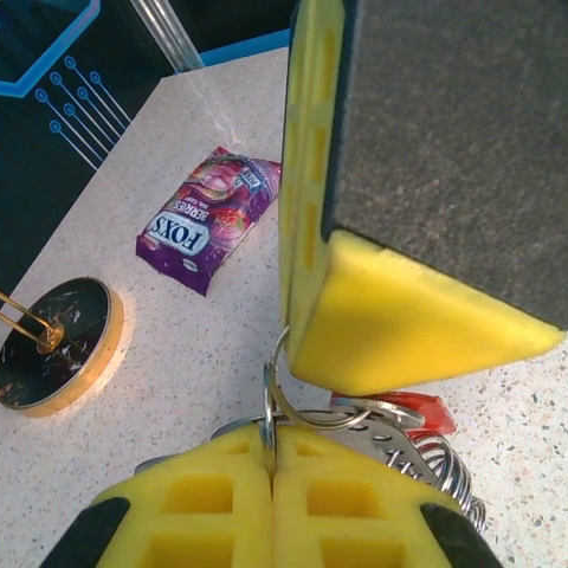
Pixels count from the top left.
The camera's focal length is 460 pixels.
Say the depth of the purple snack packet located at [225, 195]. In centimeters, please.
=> 47.0 centimeters.
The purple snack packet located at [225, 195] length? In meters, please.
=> 0.150 meters.
